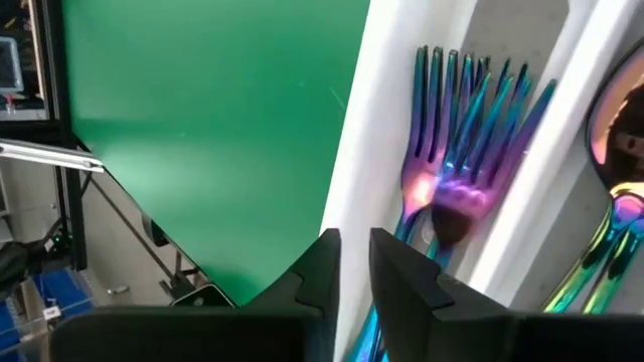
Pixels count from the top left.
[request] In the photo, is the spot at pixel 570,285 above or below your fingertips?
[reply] The spot at pixel 570,285 appears below the fingertips in the photo.
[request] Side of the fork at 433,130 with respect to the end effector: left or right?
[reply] Right, judging by the image.
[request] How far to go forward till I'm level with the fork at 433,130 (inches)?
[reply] 1.3 inches more.
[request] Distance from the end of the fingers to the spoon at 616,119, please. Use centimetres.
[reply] About 8.7 centimetres from the spoon at 616,119.
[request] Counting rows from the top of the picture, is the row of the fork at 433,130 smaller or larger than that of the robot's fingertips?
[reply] The row number is smaller for the fork at 433,130.
